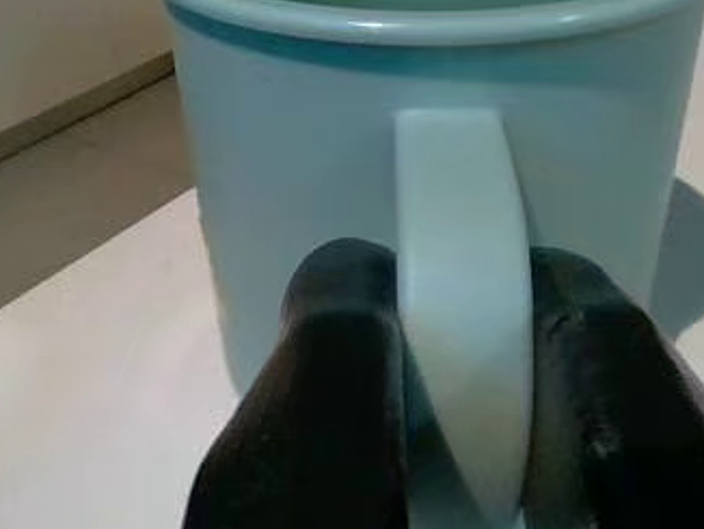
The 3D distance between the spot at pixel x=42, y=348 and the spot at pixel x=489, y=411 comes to 5.1 in.
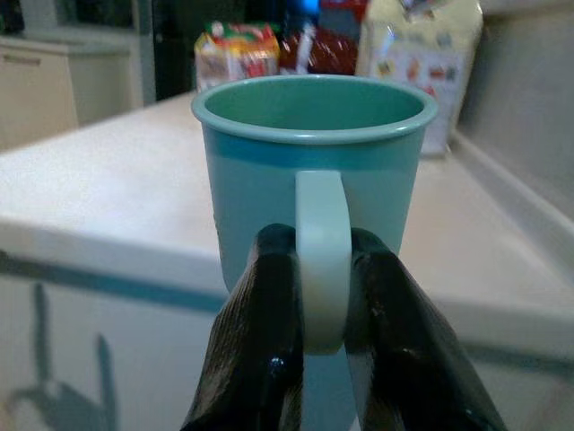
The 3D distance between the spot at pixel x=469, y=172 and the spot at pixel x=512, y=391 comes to 11.2 in.
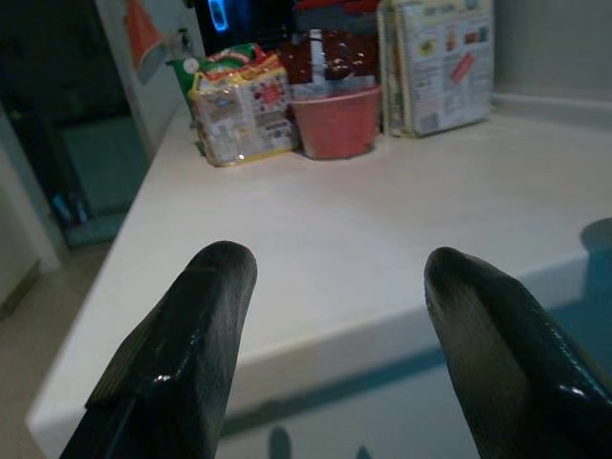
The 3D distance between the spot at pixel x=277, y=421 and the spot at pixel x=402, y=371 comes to 3.3 in.
